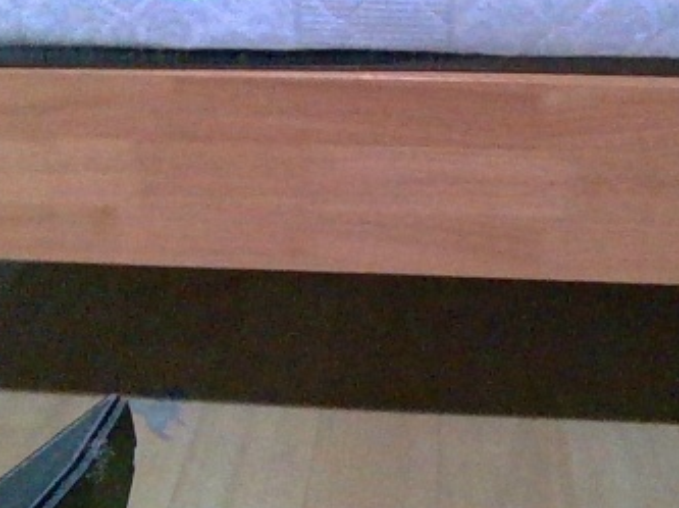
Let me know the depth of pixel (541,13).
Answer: 54.0 centimetres
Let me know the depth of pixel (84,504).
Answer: 8.7 centimetres
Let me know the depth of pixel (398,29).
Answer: 55.5 centimetres
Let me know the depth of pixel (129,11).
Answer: 58.0 centimetres
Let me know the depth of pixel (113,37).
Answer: 59.3 centimetres
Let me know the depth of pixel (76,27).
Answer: 59.2 centimetres
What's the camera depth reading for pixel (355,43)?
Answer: 56.4 centimetres
